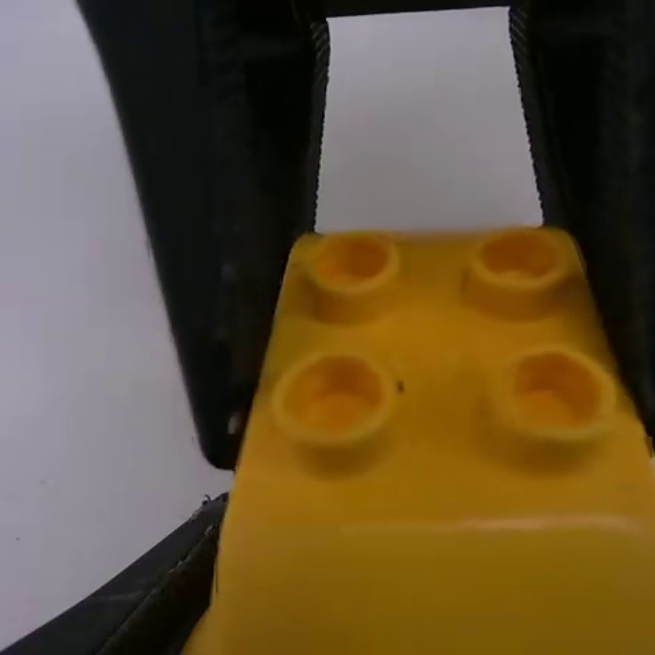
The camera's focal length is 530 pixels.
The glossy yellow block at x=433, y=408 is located 2.1 in from the end effector's fingertips.
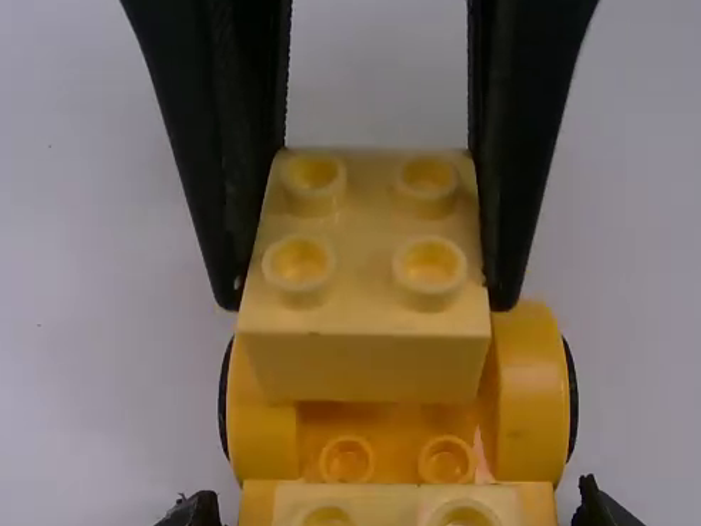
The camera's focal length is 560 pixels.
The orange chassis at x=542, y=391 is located 1.4 in from the end effector's fingertips.
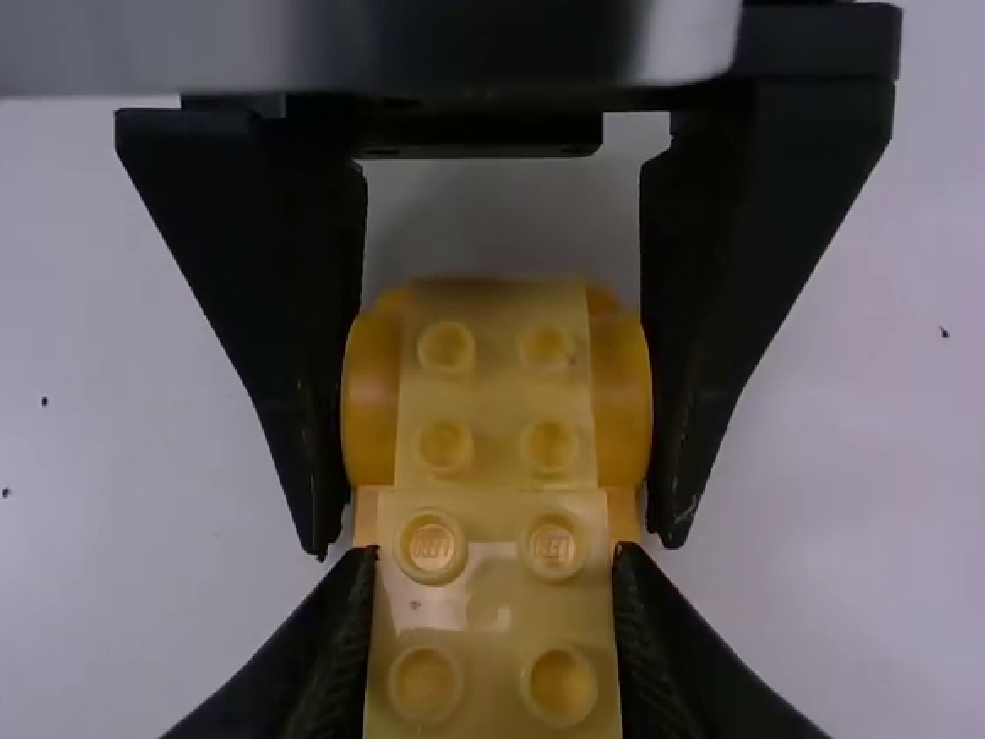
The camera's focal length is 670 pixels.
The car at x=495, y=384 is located 1.2 in from the end effector's fingertips.
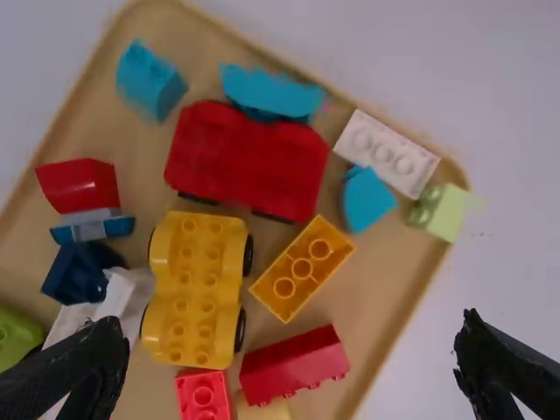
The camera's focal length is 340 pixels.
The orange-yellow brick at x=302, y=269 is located 4.7 in from the end effector's fingertips.
